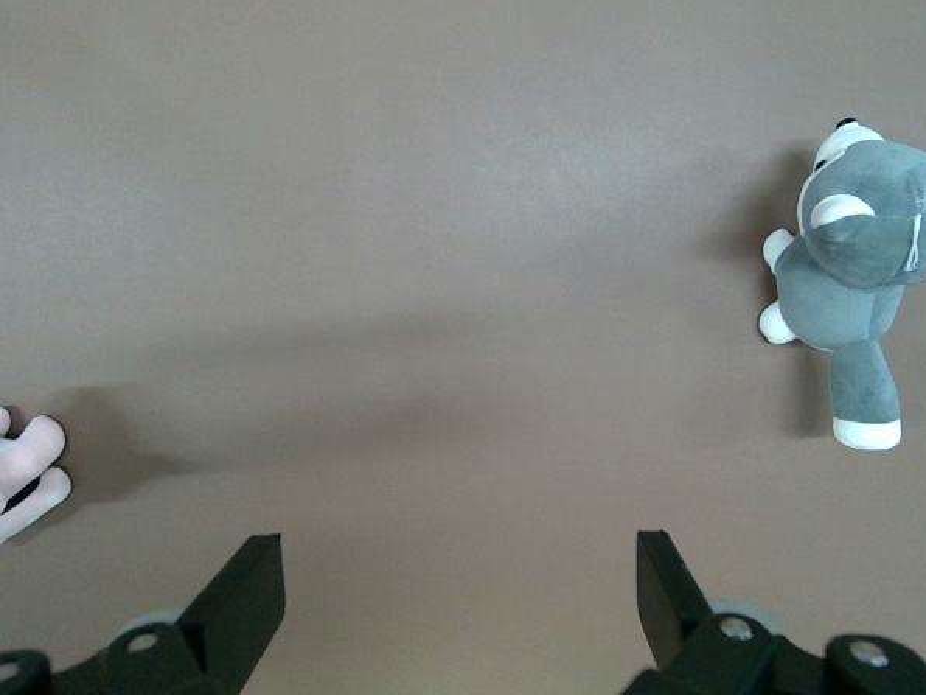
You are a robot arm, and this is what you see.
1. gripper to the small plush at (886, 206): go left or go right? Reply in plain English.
To grasp the small plush at (886, 206), the jaws have to slide right.
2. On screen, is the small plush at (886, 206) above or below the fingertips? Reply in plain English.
The small plush at (886, 206) appears above the fingertips in the photo.
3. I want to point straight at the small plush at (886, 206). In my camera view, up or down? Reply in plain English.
To be aimed dead at the small plush at (886, 206), I should move in my camera view up.
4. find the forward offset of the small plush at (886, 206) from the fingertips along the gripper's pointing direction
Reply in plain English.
Moving straight along its axis, the tool tip reaches the level of the small plush at (886, 206) after 27.6 centimetres.
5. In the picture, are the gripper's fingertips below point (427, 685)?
No.
